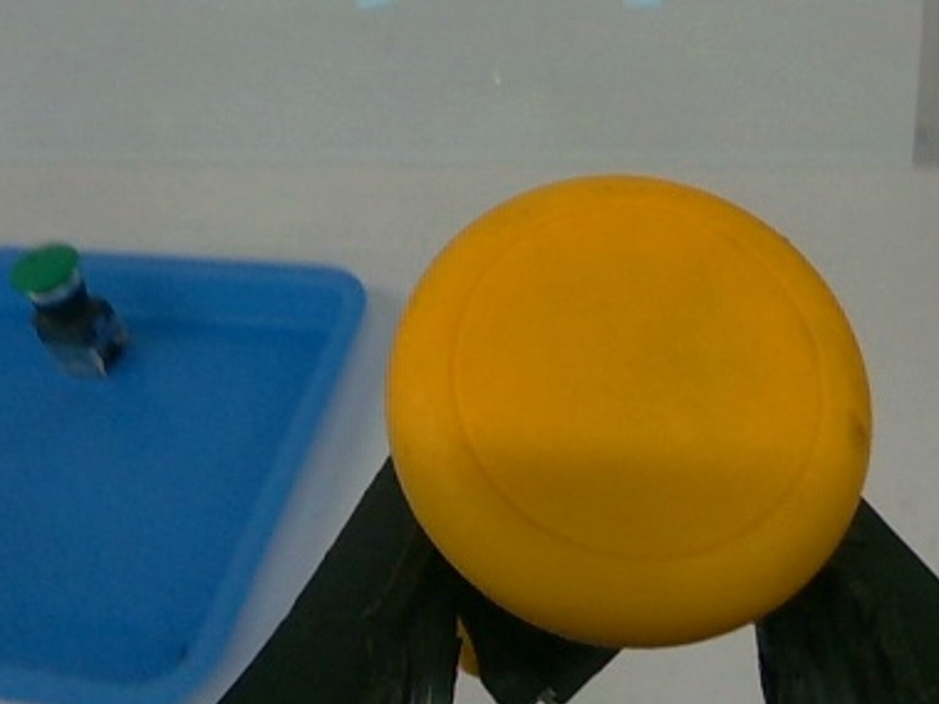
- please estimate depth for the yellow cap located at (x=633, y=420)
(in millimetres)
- Approximately 71 millimetres.
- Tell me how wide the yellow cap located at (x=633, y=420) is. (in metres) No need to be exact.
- Approximately 0.04 metres.
